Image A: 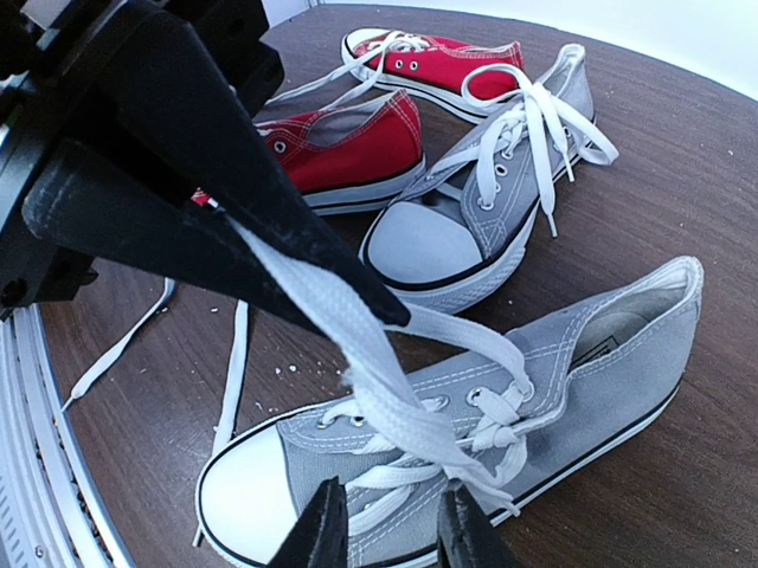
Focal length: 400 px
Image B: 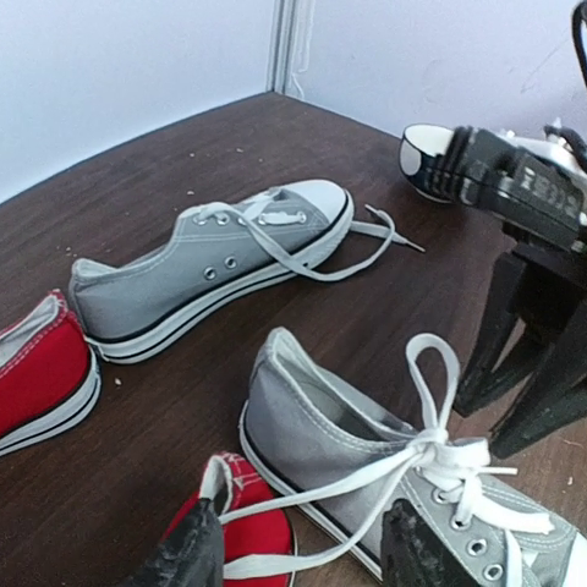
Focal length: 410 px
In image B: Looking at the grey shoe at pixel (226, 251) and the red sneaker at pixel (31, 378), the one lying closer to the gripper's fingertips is the red sneaker.
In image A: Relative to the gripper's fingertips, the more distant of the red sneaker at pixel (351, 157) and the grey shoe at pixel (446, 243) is the red sneaker.
